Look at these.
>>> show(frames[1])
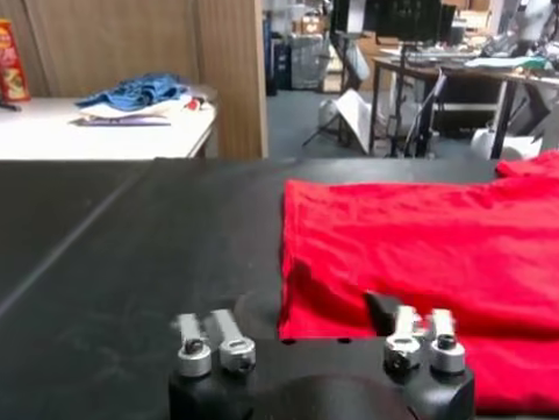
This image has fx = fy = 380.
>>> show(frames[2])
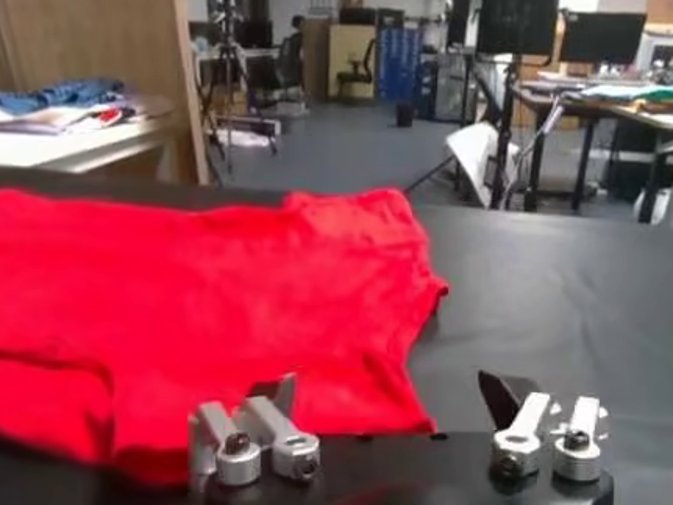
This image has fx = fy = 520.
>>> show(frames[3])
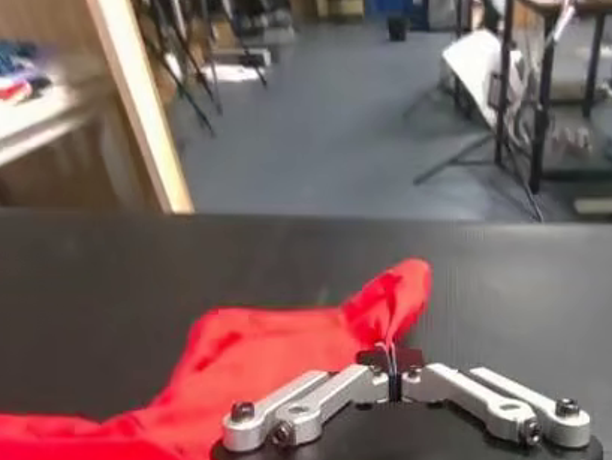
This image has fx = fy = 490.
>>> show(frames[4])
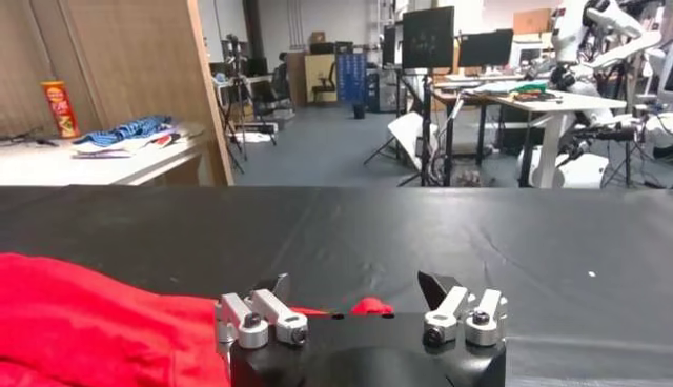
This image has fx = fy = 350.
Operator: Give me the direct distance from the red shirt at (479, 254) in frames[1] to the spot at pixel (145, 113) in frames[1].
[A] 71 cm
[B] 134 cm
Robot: A
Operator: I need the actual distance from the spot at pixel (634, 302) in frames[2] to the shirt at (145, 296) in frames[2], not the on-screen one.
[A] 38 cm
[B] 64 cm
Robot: A
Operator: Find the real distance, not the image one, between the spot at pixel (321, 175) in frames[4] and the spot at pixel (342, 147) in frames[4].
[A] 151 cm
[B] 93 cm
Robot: B
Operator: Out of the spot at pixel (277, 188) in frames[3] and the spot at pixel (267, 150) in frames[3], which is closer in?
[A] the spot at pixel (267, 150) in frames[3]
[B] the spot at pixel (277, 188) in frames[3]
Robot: B
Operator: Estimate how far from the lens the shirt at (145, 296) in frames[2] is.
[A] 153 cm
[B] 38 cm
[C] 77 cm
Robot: B
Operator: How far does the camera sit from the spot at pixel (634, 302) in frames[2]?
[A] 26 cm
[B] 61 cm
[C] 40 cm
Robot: C
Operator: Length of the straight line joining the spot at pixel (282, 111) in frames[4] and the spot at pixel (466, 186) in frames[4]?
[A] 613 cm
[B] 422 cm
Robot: B
